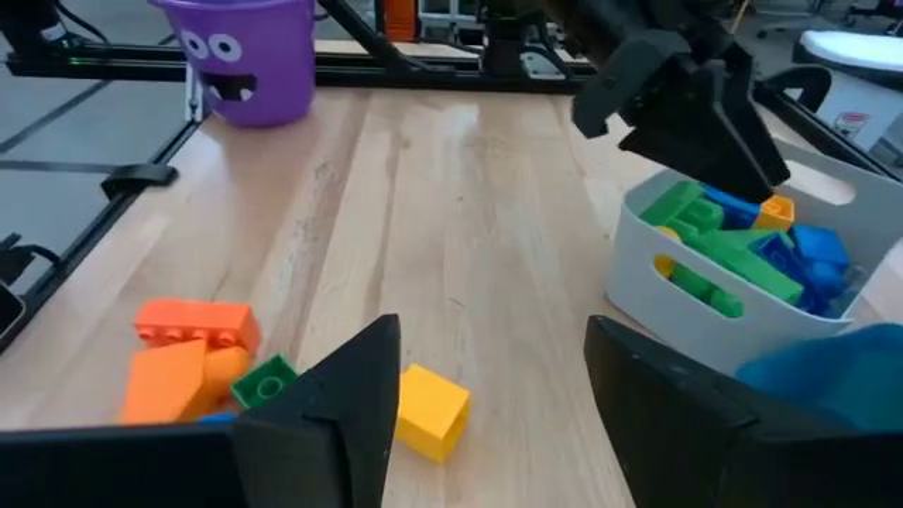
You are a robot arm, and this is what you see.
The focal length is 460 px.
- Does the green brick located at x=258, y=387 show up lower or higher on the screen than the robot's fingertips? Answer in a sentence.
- The green brick located at x=258, y=387 is lower in the image.
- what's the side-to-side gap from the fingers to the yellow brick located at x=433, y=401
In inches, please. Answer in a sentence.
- The TCP must translate sideways to align with the yellow brick located at x=433, y=401, by 0.9 in left.
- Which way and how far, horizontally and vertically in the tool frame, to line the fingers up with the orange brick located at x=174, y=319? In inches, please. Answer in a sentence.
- To line the gripper up with the orange brick located at x=174, y=319 in its own frame, it should move 6.9 in left and 2.8 in down.
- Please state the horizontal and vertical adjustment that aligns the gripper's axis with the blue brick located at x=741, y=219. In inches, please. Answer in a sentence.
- Aligning the claw with the blue brick located at x=741, y=219 in the gripper's own frame takes 8.1 in right and 1.5 in down.
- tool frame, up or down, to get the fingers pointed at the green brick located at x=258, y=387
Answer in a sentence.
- In the gripper's own frame, pointing straight at the green brick located at x=258, y=387 requires the gripper to move down.
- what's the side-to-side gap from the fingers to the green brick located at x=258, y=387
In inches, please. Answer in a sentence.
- The TCP must translate sideways to align with the green brick located at x=258, y=387, by 4.7 in left.
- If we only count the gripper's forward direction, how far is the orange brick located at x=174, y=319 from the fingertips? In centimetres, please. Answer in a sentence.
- The axial distance from the jaws to the orange brick located at x=174, y=319 is 13.9 cm.
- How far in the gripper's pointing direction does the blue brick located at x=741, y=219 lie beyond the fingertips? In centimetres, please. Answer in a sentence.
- Measured along the approach axis, the fingertips are short of the blue brick located at x=741, y=219 by 24.0 cm.
